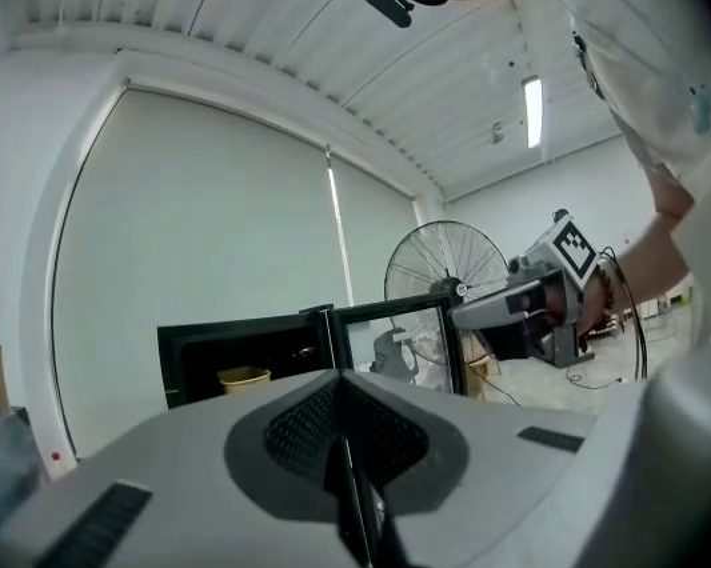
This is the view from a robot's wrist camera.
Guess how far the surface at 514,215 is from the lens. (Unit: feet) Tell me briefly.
Around 9.9 feet.

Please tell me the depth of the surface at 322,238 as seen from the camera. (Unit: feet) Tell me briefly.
Looks like 4.9 feet.

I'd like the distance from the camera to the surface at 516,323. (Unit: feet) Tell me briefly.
Somewhere near 0.6 feet.

